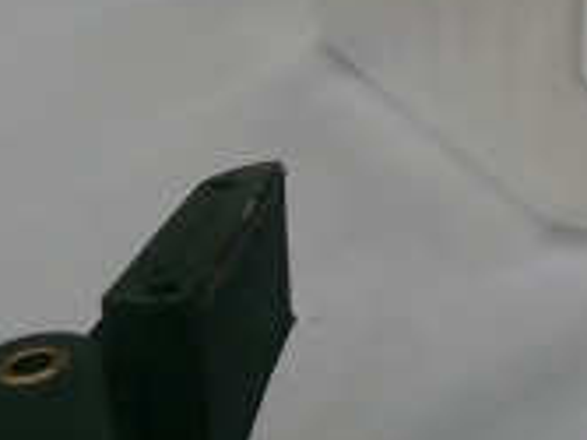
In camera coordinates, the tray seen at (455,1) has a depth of 0.173 metres.
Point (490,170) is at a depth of 0.205 metres.
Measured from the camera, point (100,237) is 0.211 metres away.
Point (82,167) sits 0.229 metres from the camera.
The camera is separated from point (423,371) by 0.174 metres.
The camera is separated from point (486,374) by 0.171 metres.
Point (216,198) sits 0.094 metres from the camera.
